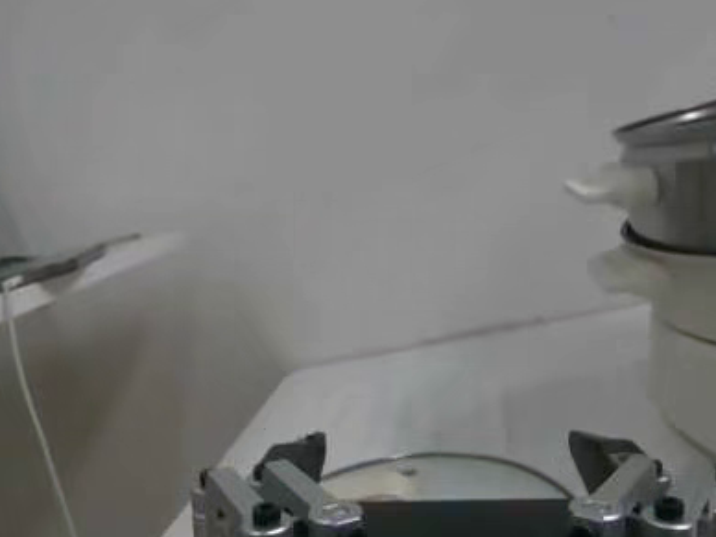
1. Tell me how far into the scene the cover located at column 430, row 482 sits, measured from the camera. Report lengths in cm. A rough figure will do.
I'd estimate 44 cm.
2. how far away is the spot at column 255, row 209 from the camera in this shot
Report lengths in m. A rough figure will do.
Roughly 0.76 m from the viewpoint.
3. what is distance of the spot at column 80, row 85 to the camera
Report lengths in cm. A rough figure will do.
Depth: 76 cm.
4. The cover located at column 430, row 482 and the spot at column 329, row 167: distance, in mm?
Straight line: 411 mm.
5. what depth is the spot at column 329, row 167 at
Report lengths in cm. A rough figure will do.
Around 73 cm.
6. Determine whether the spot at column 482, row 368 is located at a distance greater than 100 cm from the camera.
no
